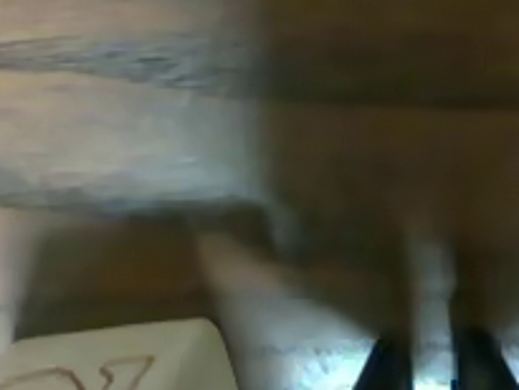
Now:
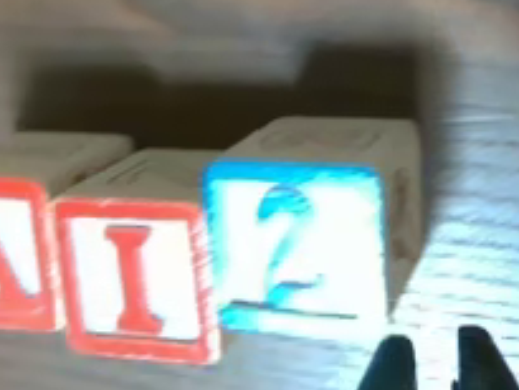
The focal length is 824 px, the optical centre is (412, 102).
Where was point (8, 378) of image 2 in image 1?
out of view
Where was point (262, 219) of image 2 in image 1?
out of view
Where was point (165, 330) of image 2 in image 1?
out of view
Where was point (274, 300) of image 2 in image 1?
out of view
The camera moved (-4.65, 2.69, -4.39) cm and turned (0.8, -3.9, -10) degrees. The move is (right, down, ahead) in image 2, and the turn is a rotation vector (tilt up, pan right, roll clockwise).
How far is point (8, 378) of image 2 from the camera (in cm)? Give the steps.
Same point in image 1: out of view, so can't triangulate
Depth by eye ≈ 19.1 cm
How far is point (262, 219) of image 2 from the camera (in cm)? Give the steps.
Same point in image 1: out of view, so can't triangulate
Depth by eye ≈ 13.2 cm
